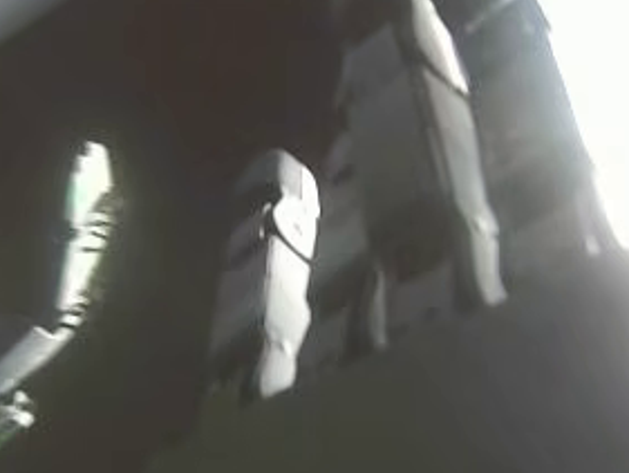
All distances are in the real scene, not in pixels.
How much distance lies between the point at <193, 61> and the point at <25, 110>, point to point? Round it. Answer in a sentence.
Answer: The distance separating the point at <193, 61> and the point at <25, 110> is roughly 21 centimeters.
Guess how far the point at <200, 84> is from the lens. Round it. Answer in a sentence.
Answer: The point at <200, 84> appears at a camera distance of 86 centimeters.
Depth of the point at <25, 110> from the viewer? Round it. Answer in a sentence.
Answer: The camera sees the point at <25, 110> at a depth of 89 centimeters.
